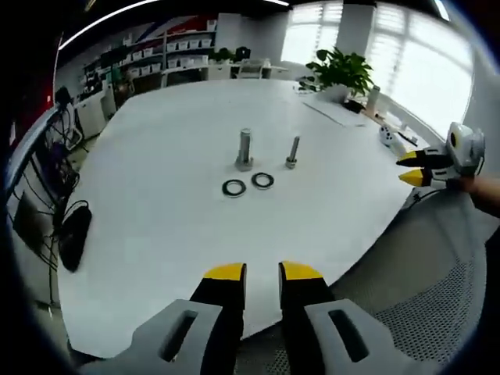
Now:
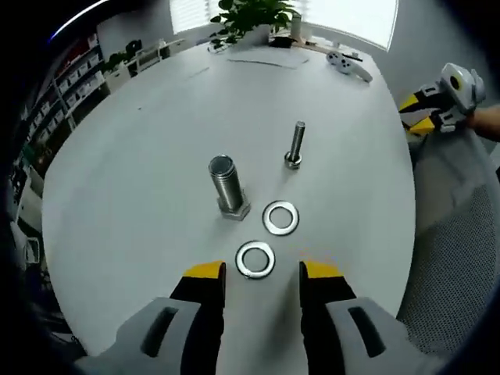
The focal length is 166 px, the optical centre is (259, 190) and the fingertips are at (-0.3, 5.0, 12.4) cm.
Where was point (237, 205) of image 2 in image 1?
[244, 161]
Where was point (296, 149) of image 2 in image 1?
[294, 153]
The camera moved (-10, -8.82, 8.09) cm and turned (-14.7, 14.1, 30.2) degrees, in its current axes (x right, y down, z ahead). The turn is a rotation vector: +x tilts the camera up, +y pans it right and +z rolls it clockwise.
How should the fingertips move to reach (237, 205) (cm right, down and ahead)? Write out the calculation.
Match in image 1: (244, 161)
Lens distortion: small
Corrected for the turn = (244, 161) rotated by (14.7, -14.1, -30.2) degrees = (173, 138)
Disparity in y = 138 - 205 = -67 px
Pixels from centre = 138 - 190 = -52 px
Depth = (focal length · move down - pixels from centre · move ahead) / disparity = (166 · (-8.82) - (-52) · 8.09) / (-67) = (-1464.12 - (-420.68)) / (-67) = -1043.44 / (-67) = 15.6 cm
Right of the camera = (x - centre x) · depth / focal length = (237 - 259) · 15.6 / 166 = -2.1 cm
Down from the camera = (y - centre y) · depth / focal length = (205 - 190) · 15.6 / 166 = 1.4 cm
Offset = (right, down, depth) - fingertips = (-2.1, 1.4, 15.6) - (-0.3, 5.0, 12.4) = (-1.8, -3.6, 3.2) cm
Would the fingertips close on that exact spot? no
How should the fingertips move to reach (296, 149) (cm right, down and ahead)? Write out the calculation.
Match in image 1: (294, 153)
Lens distortion: small
Corrected for the turn = (294, 153) rotated by (14.7, -14.1, -30.2) degrees = (218, 103)
Disparity in x = 218 - 296 = -78 px
Pixels from centre = 218 - 259 = -41 px
Depth = (focal length · move right - pixels from centre · move ahead) / disparity = (166 · (-10) - (-41) · 8.09) / (-78) = (-1660 - (-331.69)) / (-78) = -1328.31 / (-78) = 17.0 cm
Right of the camera = (x - centre x) · depth / focal length = (296 - 259) · 17.0 / 166 = 3.8 cm
Down from the camera = (y - centre y) · depth / focal length = (149 - 190) · 17.0 / 166 = -4.2 cm
Offset = (right, down, depth) - fingertips = (3.8, -4.2, 17.0) - (-0.3, 5.0, 12.4) = (4.1, -9.2, 4.6) cm
Would the fingertips close on that exact spot? no
